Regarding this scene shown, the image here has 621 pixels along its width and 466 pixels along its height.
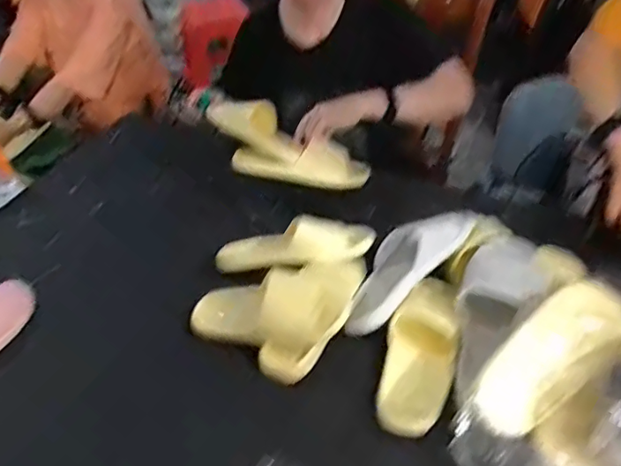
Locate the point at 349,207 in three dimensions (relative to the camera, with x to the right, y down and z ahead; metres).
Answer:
(0.078, -0.049, 1.075)

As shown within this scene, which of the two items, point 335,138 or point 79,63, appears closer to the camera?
point 335,138

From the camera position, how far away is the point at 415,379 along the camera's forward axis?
74.1 centimetres

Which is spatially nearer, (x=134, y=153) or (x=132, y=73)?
(x=134, y=153)

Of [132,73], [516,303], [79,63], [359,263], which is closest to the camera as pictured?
[516,303]

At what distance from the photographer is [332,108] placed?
1.021m

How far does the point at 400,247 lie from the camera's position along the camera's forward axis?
2.941 feet

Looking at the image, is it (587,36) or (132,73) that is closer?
(587,36)

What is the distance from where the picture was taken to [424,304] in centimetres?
79.5

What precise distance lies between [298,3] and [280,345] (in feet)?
2.313

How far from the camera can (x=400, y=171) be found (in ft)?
3.517

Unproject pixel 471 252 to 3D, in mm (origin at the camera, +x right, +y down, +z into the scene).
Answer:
(252, 31, 853)

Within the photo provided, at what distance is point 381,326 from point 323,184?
0.323 meters

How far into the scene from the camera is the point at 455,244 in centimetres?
85.1

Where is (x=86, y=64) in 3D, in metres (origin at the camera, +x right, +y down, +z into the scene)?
(-0.578, -0.432, 1.389)

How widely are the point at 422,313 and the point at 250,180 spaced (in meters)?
0.436

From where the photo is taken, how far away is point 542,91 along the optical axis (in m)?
1.415

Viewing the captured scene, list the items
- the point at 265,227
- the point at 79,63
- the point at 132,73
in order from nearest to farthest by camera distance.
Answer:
the point at 265,227, the point at 79,63, the point at 132,73

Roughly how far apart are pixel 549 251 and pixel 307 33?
0.649 meters

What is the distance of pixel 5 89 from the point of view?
144.1cm

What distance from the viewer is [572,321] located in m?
0.665

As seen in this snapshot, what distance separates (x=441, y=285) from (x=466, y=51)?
0.971m

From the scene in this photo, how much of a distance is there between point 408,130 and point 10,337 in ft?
2.604
